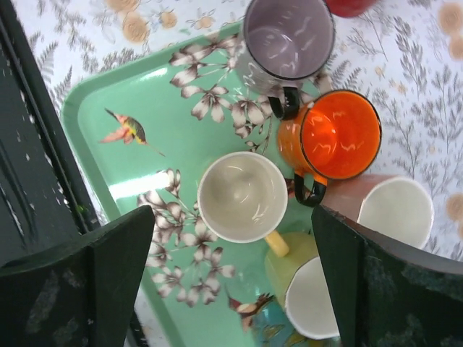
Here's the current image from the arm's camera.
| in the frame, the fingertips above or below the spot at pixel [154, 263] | Above |
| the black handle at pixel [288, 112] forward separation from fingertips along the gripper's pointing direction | 14.7 cm |
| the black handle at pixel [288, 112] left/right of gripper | Right |
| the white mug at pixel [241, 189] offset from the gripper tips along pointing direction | 13.3 cm |
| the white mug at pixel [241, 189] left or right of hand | Right |
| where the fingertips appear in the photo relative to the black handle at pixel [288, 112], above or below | Below |
